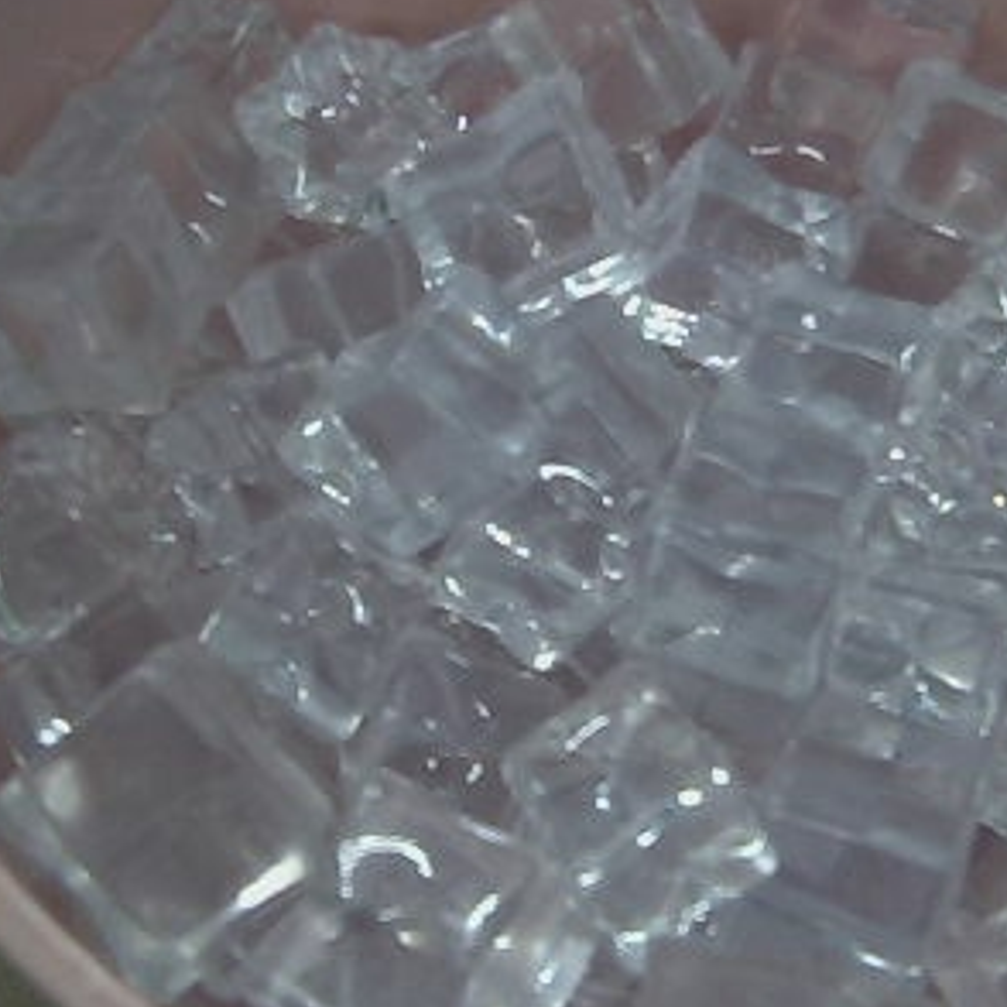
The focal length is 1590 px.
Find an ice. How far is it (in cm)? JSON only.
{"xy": [169, 813], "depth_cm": 14.9}
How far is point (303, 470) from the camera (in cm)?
17.9
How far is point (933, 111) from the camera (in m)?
0.219
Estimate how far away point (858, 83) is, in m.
0.229
